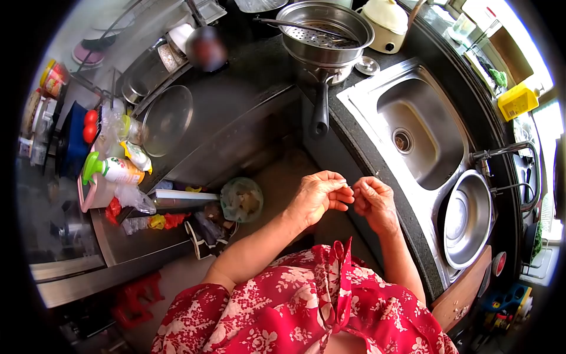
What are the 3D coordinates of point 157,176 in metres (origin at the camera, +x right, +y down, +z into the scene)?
(-0.423, -0.007, 0.452)

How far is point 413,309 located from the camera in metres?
0.14

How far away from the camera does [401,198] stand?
41.2cm

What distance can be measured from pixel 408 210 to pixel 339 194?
0.24 metres

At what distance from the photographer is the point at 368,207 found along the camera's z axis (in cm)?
31.9

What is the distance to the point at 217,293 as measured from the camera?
0.18 meters

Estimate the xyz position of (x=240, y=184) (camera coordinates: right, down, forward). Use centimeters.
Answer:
(-29.2, 3.1, 100.7)

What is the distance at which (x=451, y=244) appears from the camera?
463 mm

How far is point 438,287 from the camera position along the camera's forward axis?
37.8cm

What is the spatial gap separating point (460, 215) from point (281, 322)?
75.7 cm

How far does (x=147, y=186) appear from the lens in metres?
0.45

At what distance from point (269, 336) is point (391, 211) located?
27.7 cm

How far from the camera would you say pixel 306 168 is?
1176mm

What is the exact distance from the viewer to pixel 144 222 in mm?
624

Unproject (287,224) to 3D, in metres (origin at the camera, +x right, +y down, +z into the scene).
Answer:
(-0.008, 0.074, 0.288)

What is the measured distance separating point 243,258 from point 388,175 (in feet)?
1.27
